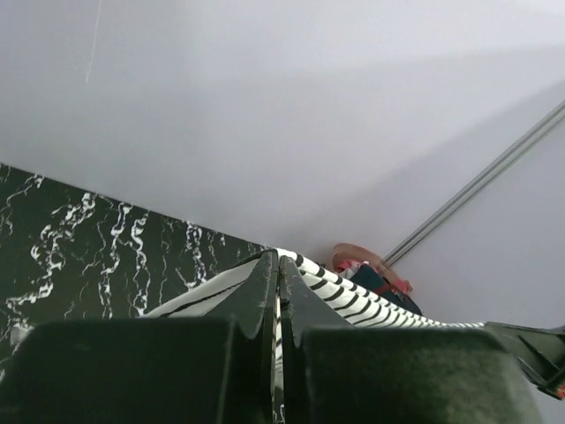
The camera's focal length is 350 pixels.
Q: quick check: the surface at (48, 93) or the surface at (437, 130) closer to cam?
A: surface at (48, 93)
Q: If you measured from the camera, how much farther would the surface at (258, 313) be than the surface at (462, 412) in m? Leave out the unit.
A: 0.052
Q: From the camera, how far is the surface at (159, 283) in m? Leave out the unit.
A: 0.668
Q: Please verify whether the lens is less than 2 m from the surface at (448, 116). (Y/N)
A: Y
